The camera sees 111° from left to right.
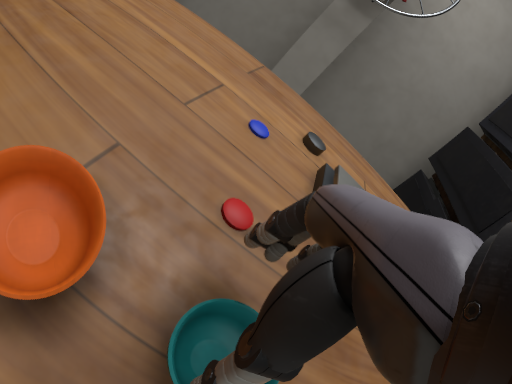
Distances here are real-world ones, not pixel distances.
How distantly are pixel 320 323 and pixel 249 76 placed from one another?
0.548 m

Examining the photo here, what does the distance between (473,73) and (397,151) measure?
3.887 ft

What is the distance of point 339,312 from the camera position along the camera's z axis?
2.66 inches

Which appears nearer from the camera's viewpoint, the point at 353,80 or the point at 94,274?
the point at 94,274

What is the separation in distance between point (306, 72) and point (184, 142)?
1966mm

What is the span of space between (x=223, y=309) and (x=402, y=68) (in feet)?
8.525

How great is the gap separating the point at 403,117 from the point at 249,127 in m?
2.443

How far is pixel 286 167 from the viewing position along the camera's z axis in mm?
400

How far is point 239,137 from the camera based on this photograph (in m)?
0.368

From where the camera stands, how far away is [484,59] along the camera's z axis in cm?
160.2

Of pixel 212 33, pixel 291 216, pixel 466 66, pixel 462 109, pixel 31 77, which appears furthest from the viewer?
pixel 462 109

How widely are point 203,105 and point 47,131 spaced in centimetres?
22.2

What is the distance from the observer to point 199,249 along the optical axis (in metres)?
0.227

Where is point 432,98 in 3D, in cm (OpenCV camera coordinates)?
(170.6, -90.4, 203.4)

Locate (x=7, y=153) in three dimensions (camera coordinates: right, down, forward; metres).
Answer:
(-0.164, -0.025, 0.117)

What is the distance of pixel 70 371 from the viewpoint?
0.108m

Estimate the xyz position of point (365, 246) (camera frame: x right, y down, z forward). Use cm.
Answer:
(3.0, 1.5, 6.6)

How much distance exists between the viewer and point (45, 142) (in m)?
0.180

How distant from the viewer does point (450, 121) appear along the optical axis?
6.807 ft

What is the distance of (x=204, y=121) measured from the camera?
1.115ft

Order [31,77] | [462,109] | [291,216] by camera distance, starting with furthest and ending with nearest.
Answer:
[462,109], [31,77], [291,216]

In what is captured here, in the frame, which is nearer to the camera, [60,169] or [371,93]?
[60,169]

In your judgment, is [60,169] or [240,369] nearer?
[240,369]
